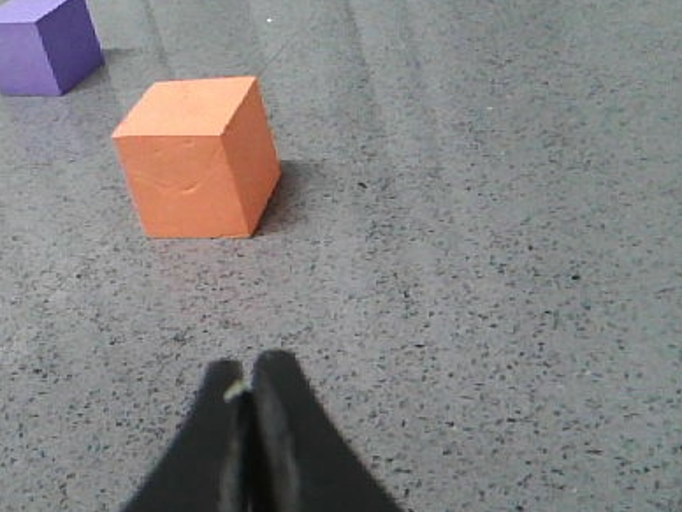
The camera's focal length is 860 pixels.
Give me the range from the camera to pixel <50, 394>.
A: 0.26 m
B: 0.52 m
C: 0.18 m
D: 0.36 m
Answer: D
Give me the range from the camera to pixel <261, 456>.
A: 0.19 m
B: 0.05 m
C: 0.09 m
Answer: C
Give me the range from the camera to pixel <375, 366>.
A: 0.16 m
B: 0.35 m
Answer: B
